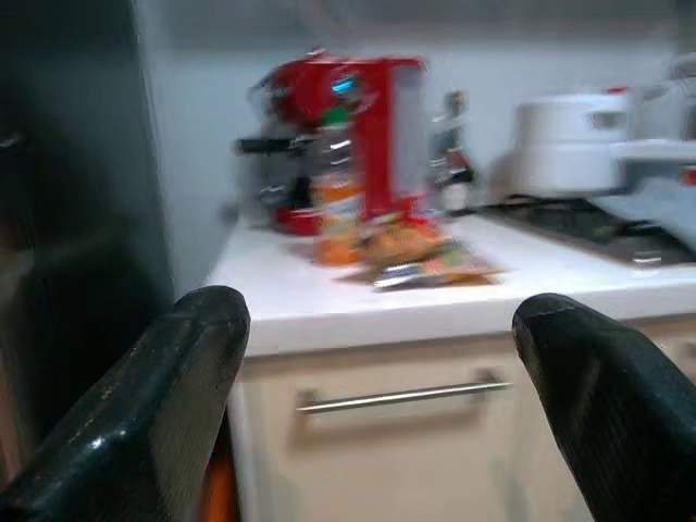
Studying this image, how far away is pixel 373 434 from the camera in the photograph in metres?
0.445

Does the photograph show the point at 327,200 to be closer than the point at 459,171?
Yes

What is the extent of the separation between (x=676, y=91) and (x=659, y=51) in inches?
5.98

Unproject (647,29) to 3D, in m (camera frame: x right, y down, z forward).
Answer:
(0.597, -0.464, 0.885)

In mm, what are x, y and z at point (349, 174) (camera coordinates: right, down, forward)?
(-2, -97, 503)

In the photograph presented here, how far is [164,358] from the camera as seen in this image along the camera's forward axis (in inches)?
2.60

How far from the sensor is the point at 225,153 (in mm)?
871

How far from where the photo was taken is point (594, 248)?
548 mm

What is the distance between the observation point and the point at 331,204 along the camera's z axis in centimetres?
50.2

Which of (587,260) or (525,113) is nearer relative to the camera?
(587,260)

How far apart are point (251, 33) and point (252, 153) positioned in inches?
8.84

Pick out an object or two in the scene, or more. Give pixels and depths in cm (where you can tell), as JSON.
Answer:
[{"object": "red coffee machine", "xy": [364, 121]}, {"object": "bottle", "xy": [338, 208], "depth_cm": 50.1}]

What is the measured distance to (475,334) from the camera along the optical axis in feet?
1.400

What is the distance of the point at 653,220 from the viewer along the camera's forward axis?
54.1 cm

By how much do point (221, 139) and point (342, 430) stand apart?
63.7cm

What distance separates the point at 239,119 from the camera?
0.861m

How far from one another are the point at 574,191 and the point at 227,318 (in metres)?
0.824

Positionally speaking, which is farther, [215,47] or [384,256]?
[215,47]
